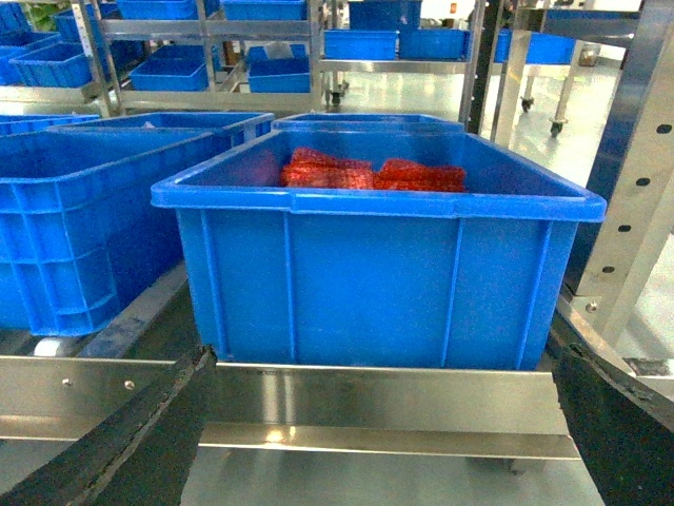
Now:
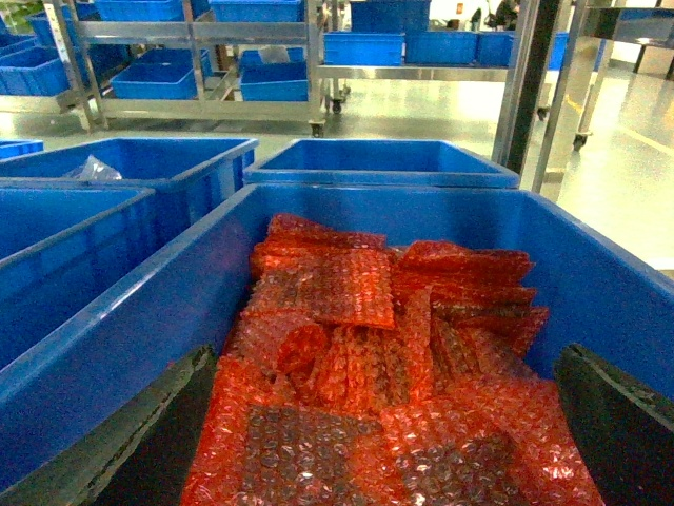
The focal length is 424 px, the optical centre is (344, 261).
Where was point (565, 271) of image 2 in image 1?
[480, 171]
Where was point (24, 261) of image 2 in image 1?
[159, 154]
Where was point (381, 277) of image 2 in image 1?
[367, 180]
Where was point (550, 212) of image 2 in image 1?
[476, 140]
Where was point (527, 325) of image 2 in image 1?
hidden
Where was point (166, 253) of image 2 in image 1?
[243, 145]
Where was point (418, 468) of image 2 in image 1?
hidden
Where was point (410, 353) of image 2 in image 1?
hidden
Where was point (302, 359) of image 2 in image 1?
hidden
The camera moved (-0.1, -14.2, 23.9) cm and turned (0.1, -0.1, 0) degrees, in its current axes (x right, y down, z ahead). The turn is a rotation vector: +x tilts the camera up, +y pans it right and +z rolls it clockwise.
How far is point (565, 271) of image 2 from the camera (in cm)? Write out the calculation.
Match in image 1: (480, 171)
Lens distortion: small
With the camera's turn undone = (480, 171) rotated by (-0.1, 0.1, 0) degrees = (481, 172)
Disparity in y = 172 - 271 = -99 px
Pixels from centre = 172 - 261 = -89 px
Depth = (focal length · move down - pixels from centre · move ahead) / disparity = (424 · (-14.2) - (-89) · 23.9) / (-99) = (-6020.8 - (-2127.1)) / (-99) = -3893.7 / (-99) = 39.3 cm
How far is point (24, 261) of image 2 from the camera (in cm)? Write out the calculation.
Match in image 1: (159, 154)
Lens distortion: small
With the camera's turn undone = (159, 154) rotated by (-0.1, 0.1, 0) degrees = (160, 155)
Disparity in x = 160 - 24 = 136 px
Pixels from centre = 160 - 344 = -184 px
Depth = (focal length · move right - pixels from centre · move ahead) / disparity = (424 · (-0.1) - (-184) · 23.9) / 136 = (-42.4 - (-4397.6)) / 136 = 4355.2 / 136 = 32.0 cm
